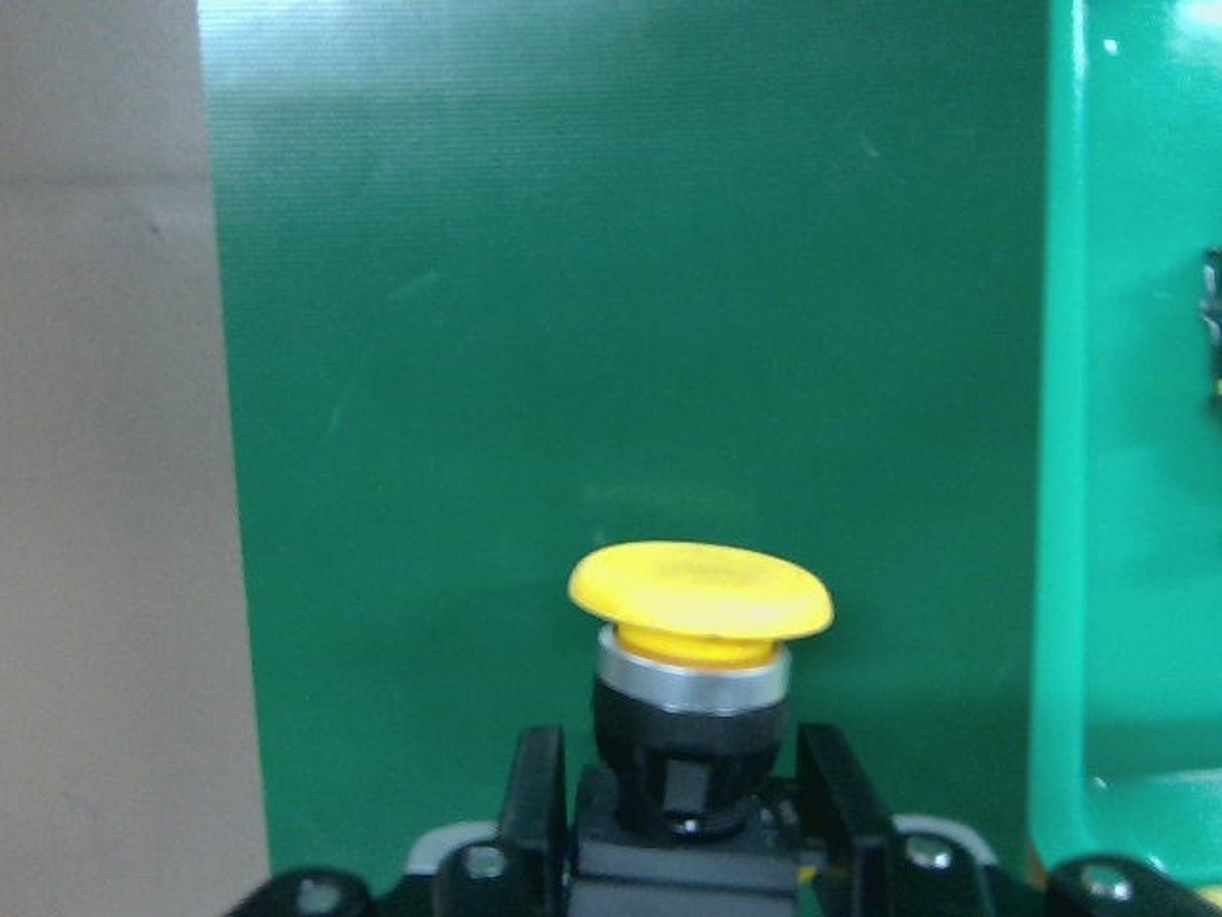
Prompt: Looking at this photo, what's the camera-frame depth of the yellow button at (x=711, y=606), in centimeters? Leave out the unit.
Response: 13.9

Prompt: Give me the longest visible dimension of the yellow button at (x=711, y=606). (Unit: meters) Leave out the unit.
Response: 0.043

